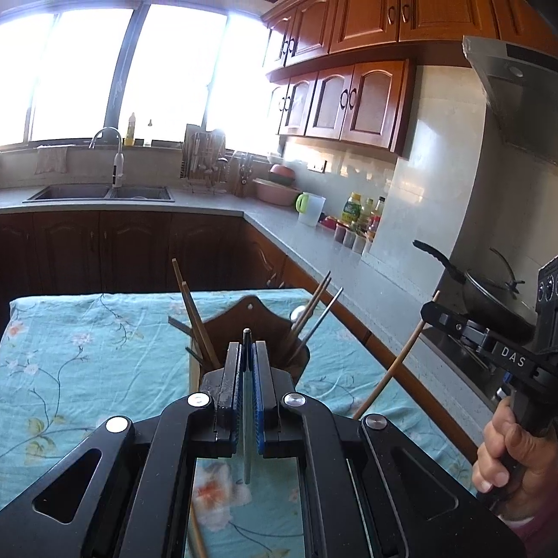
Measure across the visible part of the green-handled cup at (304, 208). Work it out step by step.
Real size ≈ 13.9 cm
Edges: (295, 205), (321, 213)
Size in pixels = √((321 − 295)² + (213 − 205)²) = 27 px
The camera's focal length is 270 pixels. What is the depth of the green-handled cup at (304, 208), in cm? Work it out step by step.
Depth = focal length × real size ÷ size in pixels = 270 × 13.9 ÷ 27 = 139.0 cm
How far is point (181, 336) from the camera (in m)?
0.494
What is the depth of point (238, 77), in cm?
147.3
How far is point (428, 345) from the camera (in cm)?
51.8
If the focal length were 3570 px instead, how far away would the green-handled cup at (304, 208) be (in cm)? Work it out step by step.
Depth = focal length × real size ÷ size in pixels = 3570 × 13.9 ÷ 27 = 1837.9 cm
